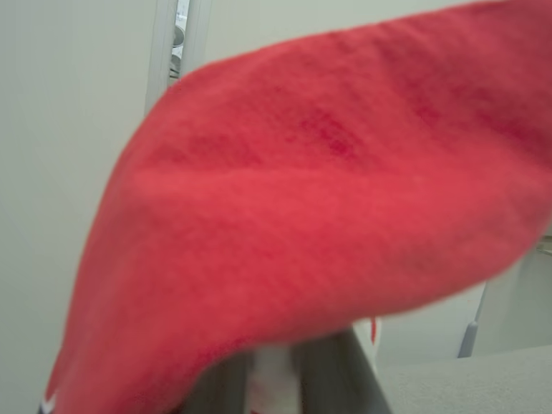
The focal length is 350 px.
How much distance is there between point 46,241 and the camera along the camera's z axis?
1.808 ft

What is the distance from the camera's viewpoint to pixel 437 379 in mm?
515

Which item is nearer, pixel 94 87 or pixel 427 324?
pixel 94 87

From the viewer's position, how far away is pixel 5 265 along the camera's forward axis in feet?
1.754

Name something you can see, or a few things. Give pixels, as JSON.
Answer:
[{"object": "jersey", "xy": [341, 184]}]

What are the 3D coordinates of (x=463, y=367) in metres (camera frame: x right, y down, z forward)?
(0.291, 0.249, 0.560)

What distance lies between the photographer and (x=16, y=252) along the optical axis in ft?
1.758

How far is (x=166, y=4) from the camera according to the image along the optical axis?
525 millimetres

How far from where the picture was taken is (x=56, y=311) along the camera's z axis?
0.584 metres

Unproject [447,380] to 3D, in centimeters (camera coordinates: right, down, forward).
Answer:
(24.5, 24.8, 51.6)

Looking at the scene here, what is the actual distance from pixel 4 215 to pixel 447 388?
695 millimetres

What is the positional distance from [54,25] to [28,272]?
1.268 feet

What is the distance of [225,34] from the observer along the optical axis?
568mm

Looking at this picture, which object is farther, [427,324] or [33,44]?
[427,324]

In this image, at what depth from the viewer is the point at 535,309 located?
2.072 meters

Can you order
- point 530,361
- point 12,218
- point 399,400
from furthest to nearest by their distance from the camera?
1. point 530,361
2. point 12,218
3. point 399,400

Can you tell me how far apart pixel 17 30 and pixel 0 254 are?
1.112 ft

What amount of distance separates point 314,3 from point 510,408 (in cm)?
68.7
